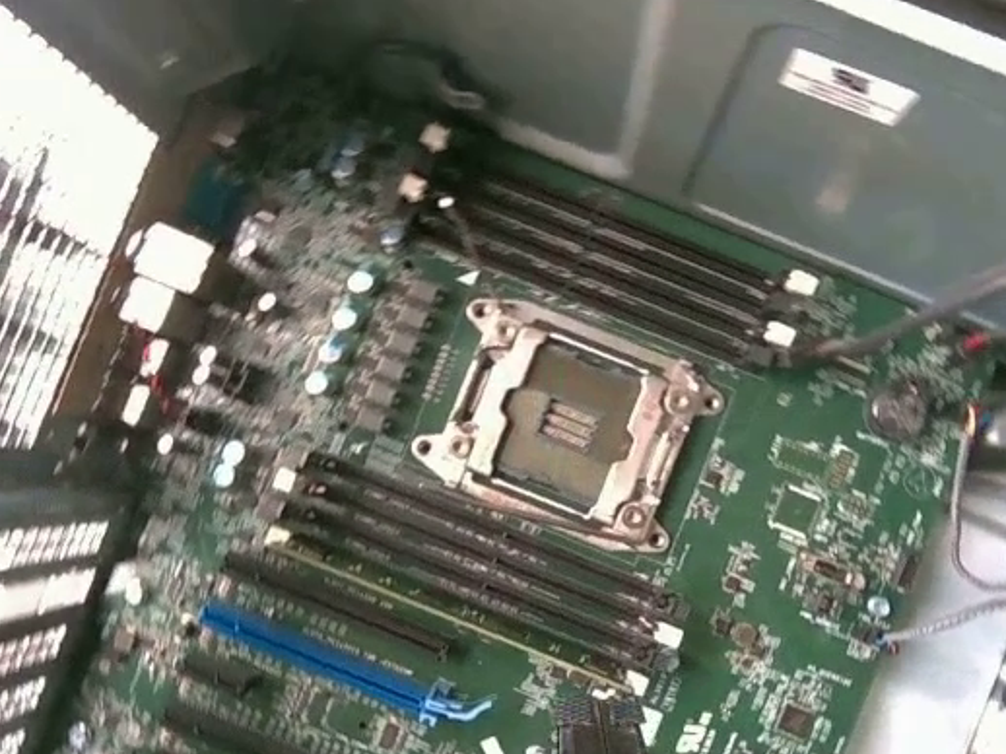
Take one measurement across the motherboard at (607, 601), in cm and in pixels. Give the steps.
Actual size ≈ 28.6 cm
Opposite edges: (155, 454), (868, 686)
Size in pixels = √((868 − 155)² + (686 − 454)²) = 750 px
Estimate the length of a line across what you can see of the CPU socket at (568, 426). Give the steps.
Actual size ≈ 8.3 cm
Opposite edges: (463, 386), (672, 465)
Size in pixels = √((672 − 463)² + (465 − 386)²) = 223 px
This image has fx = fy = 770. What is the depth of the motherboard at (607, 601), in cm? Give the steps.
Distance from the camera = focal length × actual size ÷ size in pixels = 770 × 28.6 ÷ 750 = 29.4 cm
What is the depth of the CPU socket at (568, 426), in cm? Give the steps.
Distance from the camera = focal length × actual size ÷ size in pixels = 770 × 8.3 ÷ 223 = 28.7 cm
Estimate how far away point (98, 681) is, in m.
0.291
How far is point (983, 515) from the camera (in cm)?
30.5
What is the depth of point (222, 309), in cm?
29.3
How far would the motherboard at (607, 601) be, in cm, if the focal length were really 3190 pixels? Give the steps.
Distance from the camera = focal length × actual size ÷ size in pixels = 3190 × 28.6 ÷ 750 = 121.6 cm
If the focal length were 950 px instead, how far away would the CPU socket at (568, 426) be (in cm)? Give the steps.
Distance from the camera = focal length × actual size ÷ size in pixels = 950 × 8.3 ÷ 223 = 35.4 cm
